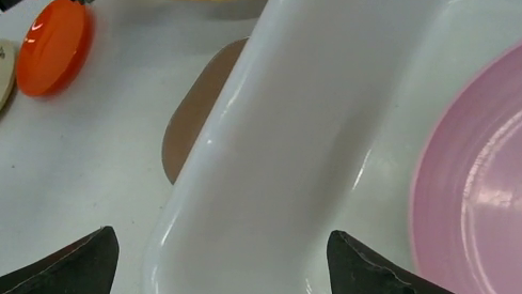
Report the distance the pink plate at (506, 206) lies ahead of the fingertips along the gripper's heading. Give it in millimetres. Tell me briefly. The pink plate at (506, 206): 51mm.
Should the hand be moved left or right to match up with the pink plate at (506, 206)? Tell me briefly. Right, judging by the image.
